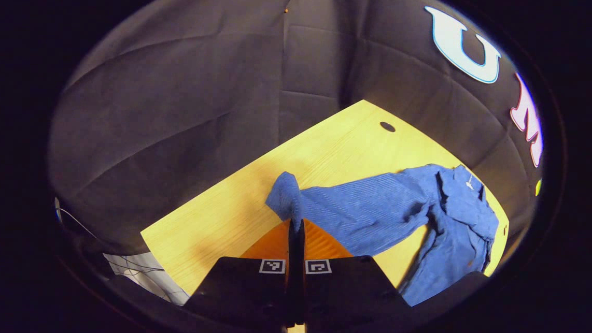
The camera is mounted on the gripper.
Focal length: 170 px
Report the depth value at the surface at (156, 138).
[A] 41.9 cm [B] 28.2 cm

[A]

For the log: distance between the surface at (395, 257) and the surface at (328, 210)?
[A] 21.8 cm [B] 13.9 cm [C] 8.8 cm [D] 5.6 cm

[B]

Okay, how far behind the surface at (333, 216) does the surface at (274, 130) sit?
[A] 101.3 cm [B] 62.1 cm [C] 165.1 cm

[B]

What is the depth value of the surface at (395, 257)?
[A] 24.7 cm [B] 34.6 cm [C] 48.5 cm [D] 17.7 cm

[D]

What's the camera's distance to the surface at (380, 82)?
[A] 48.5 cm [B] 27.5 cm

[A]

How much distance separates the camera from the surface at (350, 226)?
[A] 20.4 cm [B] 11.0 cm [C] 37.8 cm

[A]

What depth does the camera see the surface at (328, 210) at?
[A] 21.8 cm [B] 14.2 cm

[A]

